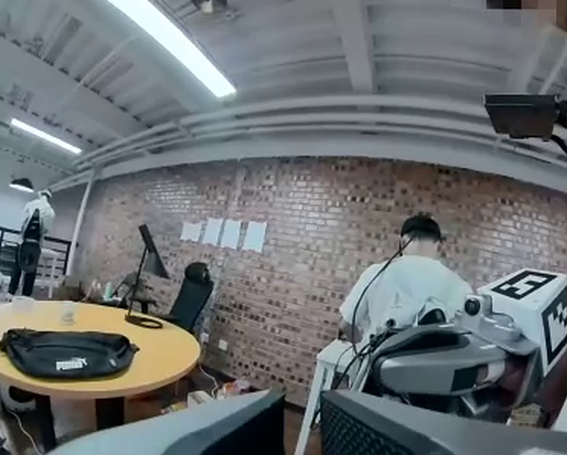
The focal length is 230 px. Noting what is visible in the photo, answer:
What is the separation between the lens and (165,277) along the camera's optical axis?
44.33 inches

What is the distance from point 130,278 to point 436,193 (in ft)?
12.125

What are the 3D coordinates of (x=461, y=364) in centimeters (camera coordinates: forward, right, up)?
(12.3, 13.4, -9.6)

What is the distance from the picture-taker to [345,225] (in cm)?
196.8

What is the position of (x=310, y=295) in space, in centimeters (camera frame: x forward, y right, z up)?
(189.0, 22.8, -57.6)

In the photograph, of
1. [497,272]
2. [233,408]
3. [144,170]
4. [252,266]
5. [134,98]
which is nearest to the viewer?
[233,408]

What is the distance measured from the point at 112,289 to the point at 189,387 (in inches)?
75.14

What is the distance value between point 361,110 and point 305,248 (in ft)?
4.297

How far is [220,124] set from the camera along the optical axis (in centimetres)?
249.8

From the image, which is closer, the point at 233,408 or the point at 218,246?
the point at 233,408

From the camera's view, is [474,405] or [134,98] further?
[134,98]

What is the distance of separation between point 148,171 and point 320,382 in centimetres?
382.2

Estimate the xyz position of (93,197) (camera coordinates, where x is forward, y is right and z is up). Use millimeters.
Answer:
(4275, -4013, 813)

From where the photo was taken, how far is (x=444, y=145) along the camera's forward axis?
1.802 m

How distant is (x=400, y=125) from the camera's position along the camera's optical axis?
1813mm

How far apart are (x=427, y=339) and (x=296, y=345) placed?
1863mm

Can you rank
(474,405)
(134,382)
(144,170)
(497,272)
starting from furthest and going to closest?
(144,170) → (497,272) → (134,382) → (474,405)

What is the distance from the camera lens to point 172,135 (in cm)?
278.8

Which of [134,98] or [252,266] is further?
[134,98]

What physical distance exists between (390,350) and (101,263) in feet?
15.314

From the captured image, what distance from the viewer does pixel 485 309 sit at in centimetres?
16.4

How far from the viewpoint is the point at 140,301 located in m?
1.768

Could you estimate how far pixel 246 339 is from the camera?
6.560ft
